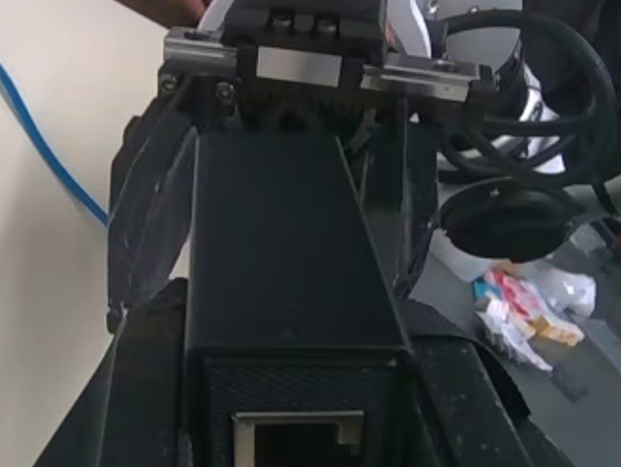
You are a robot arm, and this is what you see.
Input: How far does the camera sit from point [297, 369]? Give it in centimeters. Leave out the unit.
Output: 6.7
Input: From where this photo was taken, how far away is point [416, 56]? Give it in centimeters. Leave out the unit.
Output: 18.2
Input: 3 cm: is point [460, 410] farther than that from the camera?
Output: Yes.
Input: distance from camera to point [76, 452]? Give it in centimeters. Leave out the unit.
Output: 6.4
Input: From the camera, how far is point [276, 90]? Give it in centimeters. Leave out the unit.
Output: 17.6
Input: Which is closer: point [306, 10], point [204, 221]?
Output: point [204, 221]
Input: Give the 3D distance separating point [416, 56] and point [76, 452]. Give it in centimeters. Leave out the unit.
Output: 14.1
